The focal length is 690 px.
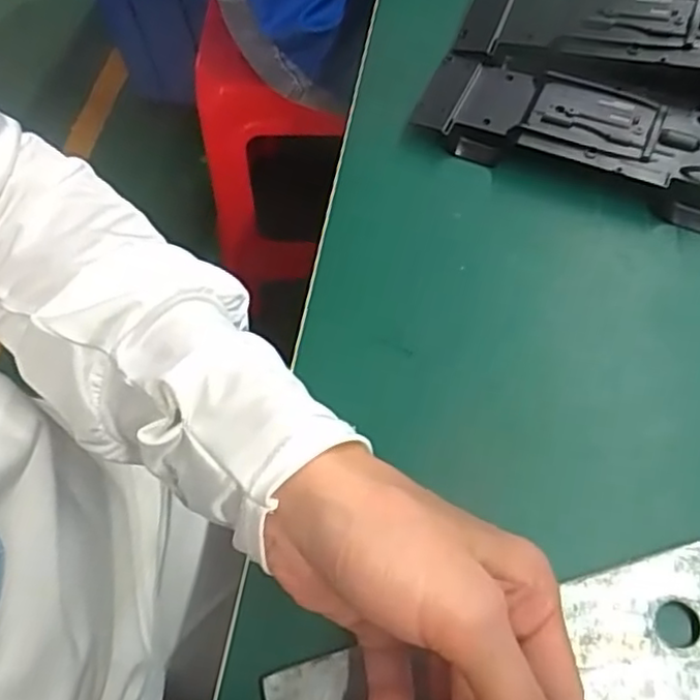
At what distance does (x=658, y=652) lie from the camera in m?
0.275

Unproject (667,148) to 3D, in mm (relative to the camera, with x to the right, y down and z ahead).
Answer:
(177, -113, 380)

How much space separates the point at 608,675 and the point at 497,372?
0.143m

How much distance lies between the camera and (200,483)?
24.7cm

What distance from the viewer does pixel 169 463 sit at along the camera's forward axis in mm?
261

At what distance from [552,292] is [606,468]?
96 mm

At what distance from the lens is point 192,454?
24.6 centimetres

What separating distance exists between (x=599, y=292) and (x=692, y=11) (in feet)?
0.603

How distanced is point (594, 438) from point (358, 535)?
17.3 cm

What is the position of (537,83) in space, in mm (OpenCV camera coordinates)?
(114, -162, 415)

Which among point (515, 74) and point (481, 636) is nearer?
point (481, 636)

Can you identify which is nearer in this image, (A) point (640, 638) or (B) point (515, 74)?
(A) point (640, 638)

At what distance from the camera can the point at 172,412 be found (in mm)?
252

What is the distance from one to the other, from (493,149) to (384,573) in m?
0.283

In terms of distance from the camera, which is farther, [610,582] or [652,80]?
[652,80]

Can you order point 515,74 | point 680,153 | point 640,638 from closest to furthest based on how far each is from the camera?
point 640,638 < point 680,153 < point 515,74

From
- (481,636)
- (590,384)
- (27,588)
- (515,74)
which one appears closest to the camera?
(481,636)

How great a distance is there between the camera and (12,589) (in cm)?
30.3

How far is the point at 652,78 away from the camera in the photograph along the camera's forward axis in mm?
396

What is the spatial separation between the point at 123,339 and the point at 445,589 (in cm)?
14.8

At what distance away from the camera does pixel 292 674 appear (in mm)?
281

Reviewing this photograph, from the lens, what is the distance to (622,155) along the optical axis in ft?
1.254

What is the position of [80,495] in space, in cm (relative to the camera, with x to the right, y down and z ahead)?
(-14.7, 8.0, 38.6)
